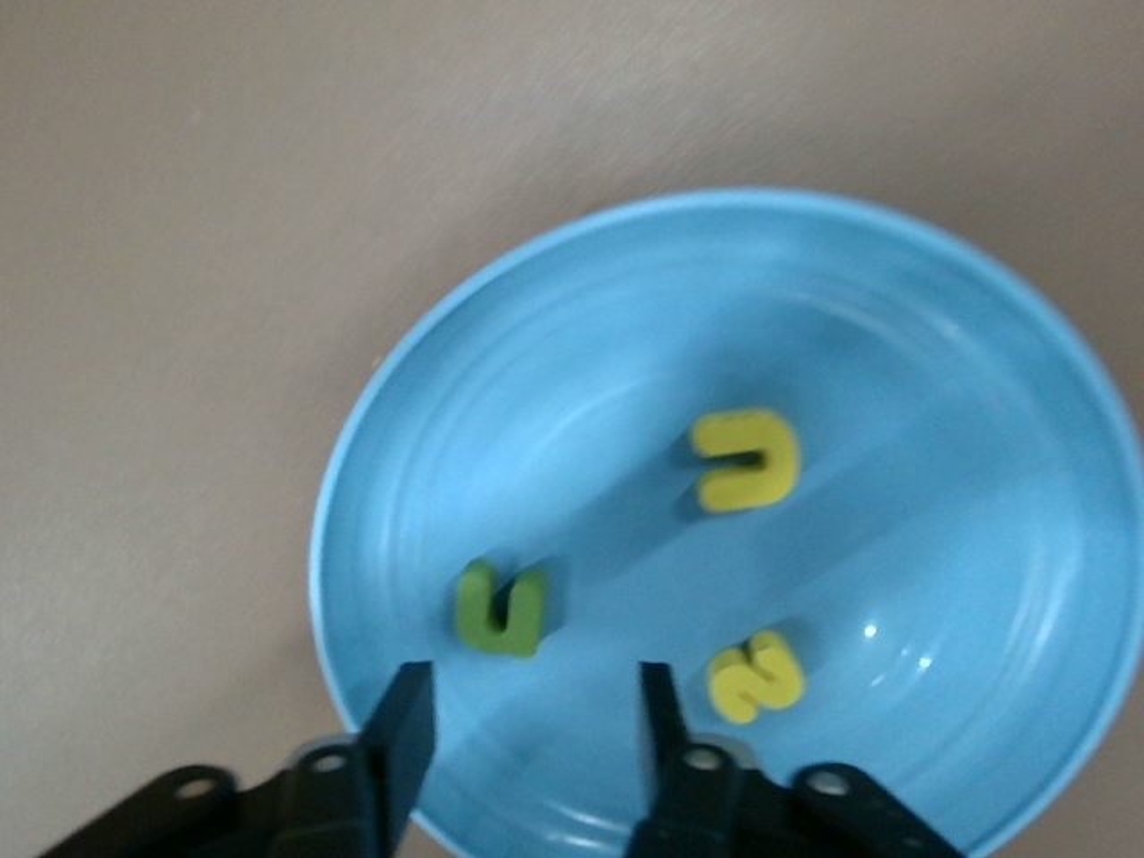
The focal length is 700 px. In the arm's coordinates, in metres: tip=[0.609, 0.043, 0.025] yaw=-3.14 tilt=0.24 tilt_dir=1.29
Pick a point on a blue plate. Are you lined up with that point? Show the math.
Blue plate: pixel (537, 358)
Spot straight below the gripper: (542, 651)
Gap right in the image ~ 0.001 m
Gap up in the image ~ 0.077 m
Image right, in the arm's axes = (cos(yaw), sin(yaw)) = (cos(-3.14), sin(-3.14)) = (-1.000, -0.002)
Image up, in the arm's axes = (-sin(yaw), cos(yaw)) = (0.002, -1.000)
Move = gap right * image right + gap up * image up = 0.001 * (-1.000, -0.002) + 0.077 * (0.002, -1.000) = (-0.001, -0.077) m
Goal = tip + move = (0.609, 0.043) + (-0.001, -0.077) = (0.608, -0.034) m
Distance to move = sqrt((-0.001)**2 + (-0.077)**2) = 0.077 m
Lined up (within 0.02 m)? 0.077 >= 0.02, so no
